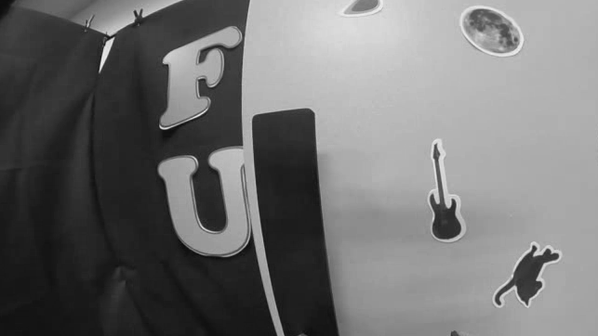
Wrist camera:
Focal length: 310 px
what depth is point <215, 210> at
84.0 cm
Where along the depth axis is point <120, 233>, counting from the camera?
83.1 cm
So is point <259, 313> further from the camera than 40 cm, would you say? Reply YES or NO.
YES
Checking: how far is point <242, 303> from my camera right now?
81.4 cm
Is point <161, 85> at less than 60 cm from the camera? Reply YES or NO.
NO
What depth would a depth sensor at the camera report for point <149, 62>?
93.2 cm
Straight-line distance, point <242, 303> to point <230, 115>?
63.3 cm
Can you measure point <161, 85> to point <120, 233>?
55.1 cm
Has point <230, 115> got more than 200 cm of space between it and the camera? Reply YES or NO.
NO
